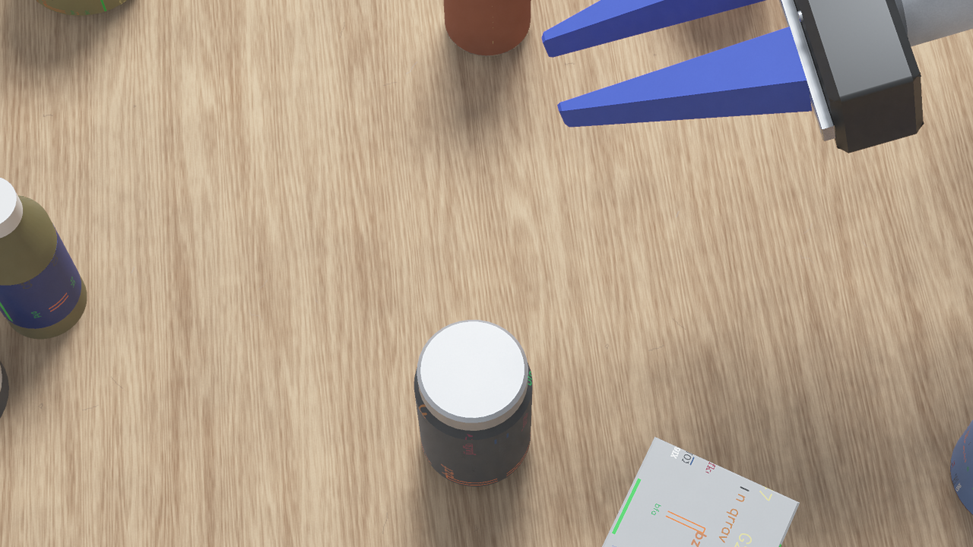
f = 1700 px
Of the jar seen at (473, 403) and the surface at (496, 18), the shallower in depth is the jar seen at (473, 403).
The surface at (423, 26) has a depth from the camera of 1050mm.
The Euclidean distance from the jar seen at (473, 403) to the surface at (448, 26) measures 291mm.
